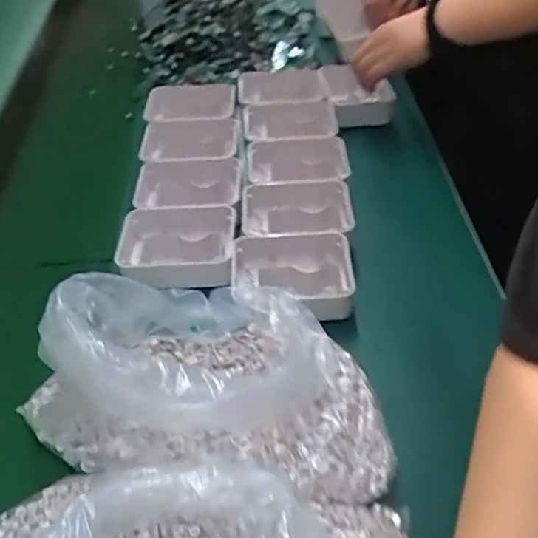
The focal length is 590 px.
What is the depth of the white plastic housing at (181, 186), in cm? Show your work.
Edge pixels: (136, 185), (242, 181)
Real span ≈ 13.2 cm
Span in pixels = √((242 − 136)² + (185 − 181)²) = 106 px
Distance from the camera = focal length × real span ÷ span in pixels = 590 × 13.2 ÷ 106 = 73.5 cm
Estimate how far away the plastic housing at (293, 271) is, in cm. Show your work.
Edge pixels: (231, 277), (354, 277)
Real span ≈ 13.3 cm
Span in pixels = 354 − 231 = 123 px
Distance from the camera = focal length × real span ÷ span in pixels = 590 × 13.3 ÷ 123 = 63.8 cm
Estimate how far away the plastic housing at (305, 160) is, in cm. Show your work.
Edge pixels: (246, 163), (347, 157)
Real span ≈ 13.1 cm
Span in pixels = √((347 − 246)² + (163 − 157)²) = 101 px
Distance from the camera = focal length × real span ÷ span in pixels = 590 × 13.1 ÷ 101 = 76.5 cm
